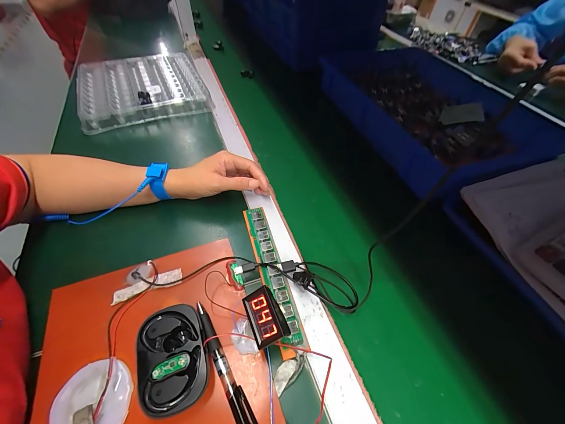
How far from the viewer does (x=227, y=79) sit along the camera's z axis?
2.425ft

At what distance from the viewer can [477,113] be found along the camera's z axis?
0.47 m

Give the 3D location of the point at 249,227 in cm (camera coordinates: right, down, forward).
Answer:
(-4.7, 2.2, 35.3)

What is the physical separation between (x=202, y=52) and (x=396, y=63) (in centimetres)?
51.6

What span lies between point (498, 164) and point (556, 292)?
18.0cm

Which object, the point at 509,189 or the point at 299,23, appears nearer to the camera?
the point at 509,189

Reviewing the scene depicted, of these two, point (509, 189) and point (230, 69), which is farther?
point (230, 69)

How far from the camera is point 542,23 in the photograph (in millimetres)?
728

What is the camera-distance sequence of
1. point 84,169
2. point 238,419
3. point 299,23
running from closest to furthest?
point 238,419, point 84,169, point 299,23

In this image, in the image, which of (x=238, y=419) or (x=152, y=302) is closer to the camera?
(x=238, y=419)

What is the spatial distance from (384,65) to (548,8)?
0.54 m

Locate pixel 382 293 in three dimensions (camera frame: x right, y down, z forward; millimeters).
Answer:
(120, 98, 300)

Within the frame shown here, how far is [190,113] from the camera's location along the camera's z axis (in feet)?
1.75

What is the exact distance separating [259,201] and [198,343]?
0.22 meters

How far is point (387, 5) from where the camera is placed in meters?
0.72

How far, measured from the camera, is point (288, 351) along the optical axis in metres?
0.26

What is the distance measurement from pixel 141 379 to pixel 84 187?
0.901 feet

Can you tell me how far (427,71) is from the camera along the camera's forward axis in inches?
22.97

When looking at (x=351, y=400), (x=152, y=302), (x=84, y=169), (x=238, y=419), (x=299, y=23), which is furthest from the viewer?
(x=299, y=23)

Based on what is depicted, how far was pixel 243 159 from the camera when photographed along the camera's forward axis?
36.6cm

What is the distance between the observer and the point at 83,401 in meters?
0.21

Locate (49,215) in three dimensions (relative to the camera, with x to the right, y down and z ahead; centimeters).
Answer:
(-31.7, 0.4, 34.1)

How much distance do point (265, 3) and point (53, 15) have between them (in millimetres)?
749
